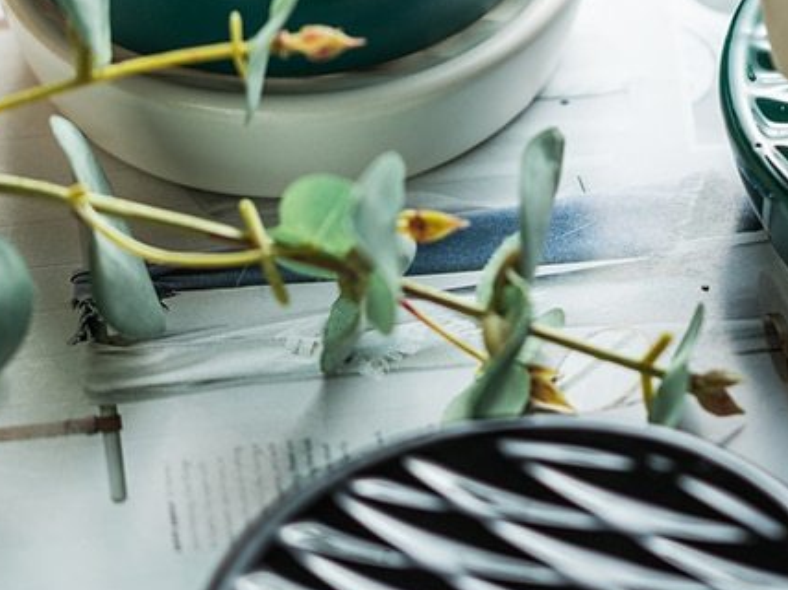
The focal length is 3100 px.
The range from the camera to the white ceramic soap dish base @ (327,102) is 52.4cm.
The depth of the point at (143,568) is 50.6cm.
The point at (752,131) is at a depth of 52.6cm.
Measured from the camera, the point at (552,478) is 47.0cm away.
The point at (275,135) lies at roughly 52.8cm from the camera.
